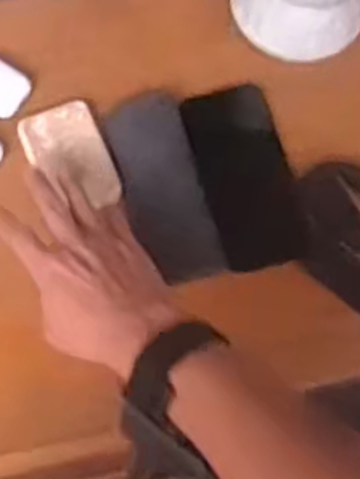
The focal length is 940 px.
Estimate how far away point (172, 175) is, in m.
0.78
